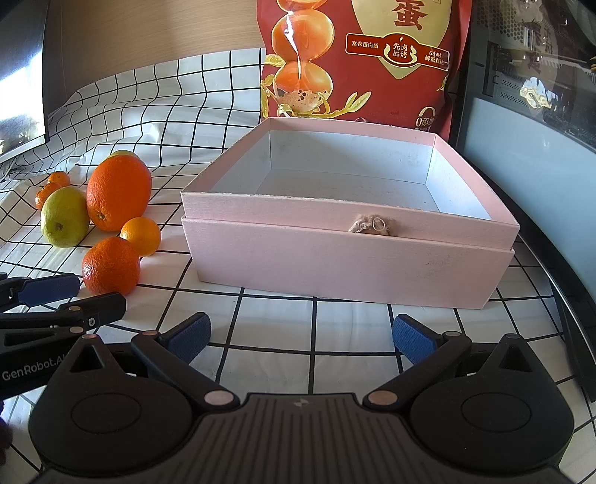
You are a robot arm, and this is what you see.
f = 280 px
point (218, 62) further than 20cm from cam
Yes.
What distance separates point (470, 309) from the camera? No need to be exact.
Around 16cm.
Assess if point (104, 313) is at a larger distance from the camera than point (283, 94).
No.
What distance is point (167, 204) from the camera at? No need to be exact.
Around 27cm.
how far is point (218, 62) from point (283, 94) in real life
No need to be exact.
Around 15cm.
How far does the camera sit from point (311, 156)? No need to be exact.
Around 30cm.
Please tell me the depth of point (372, 108) as seen from the camera. No need to be exact.
Around 27cm.
